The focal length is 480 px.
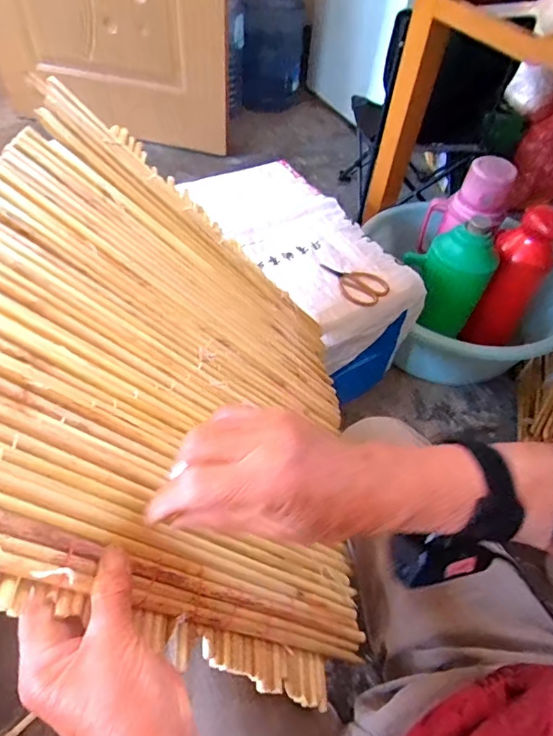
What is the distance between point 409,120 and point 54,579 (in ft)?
3.254

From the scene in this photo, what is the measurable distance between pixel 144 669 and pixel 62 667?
0.041 metres

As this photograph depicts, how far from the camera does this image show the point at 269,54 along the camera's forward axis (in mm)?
1517

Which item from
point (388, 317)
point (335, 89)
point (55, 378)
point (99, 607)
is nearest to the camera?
point (99, 607)

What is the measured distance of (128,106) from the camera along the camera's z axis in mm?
1385

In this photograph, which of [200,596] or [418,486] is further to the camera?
[200,596]

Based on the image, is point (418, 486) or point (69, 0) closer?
point (418, 486)

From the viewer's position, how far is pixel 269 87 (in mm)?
1596

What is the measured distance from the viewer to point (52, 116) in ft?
1.365

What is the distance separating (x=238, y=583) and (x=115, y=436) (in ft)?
0.468

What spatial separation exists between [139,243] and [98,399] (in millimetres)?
179

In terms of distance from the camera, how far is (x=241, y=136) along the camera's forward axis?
5.093 feet

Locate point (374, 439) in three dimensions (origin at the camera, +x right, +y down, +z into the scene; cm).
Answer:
(11.4, 8.4, 56.0)

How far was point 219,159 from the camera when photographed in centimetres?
147.2

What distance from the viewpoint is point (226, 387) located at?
0.455m

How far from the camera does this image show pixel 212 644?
333mm

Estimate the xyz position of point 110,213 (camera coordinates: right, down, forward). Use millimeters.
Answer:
(-148, -137, 429)

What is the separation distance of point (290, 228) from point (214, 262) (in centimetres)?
35.4

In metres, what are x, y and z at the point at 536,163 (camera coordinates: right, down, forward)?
(0.691, -0.545, 1.280)

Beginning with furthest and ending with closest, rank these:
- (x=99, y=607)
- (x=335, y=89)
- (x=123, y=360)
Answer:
(x=335, y=89) → (x=123, y=360) → (x=99, y=607)

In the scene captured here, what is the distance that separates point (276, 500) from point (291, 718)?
0.255 metres

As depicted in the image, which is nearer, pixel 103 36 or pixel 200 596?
pixel 200 596

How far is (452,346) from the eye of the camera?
853 mm
